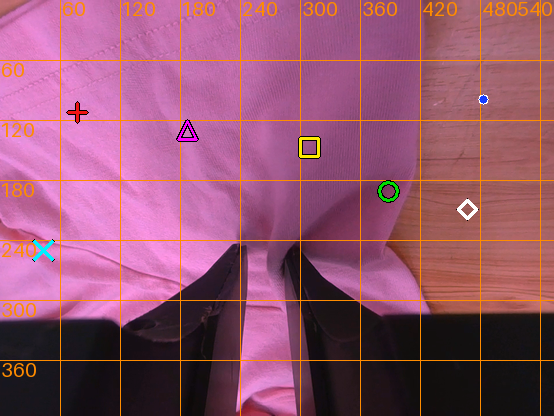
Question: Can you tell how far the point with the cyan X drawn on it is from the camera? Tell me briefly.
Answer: 0.183 m from the camera.

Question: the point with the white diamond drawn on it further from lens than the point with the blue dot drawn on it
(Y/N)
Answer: Y.

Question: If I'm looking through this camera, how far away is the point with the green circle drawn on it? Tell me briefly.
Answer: About 0.117 m.

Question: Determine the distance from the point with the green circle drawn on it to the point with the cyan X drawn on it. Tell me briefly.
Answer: Straight line: 0.169 m.

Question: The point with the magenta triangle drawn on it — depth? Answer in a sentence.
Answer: The depth is 0.121 m.

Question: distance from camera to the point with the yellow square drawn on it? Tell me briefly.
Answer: Estimated at 0.113 m.

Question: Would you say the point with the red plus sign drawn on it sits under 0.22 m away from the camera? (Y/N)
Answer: Y.

